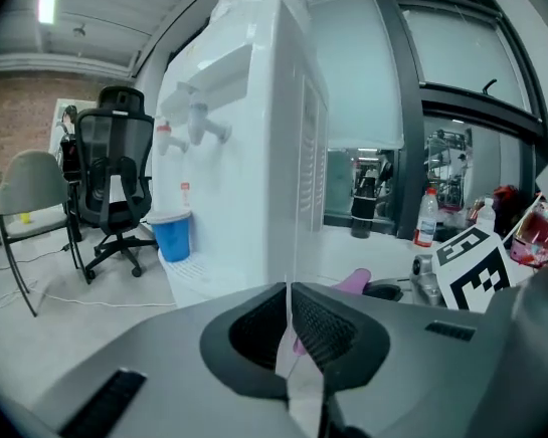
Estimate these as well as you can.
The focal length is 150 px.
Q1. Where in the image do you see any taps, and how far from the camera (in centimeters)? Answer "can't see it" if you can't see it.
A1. (192,126), 14.6 centimeters

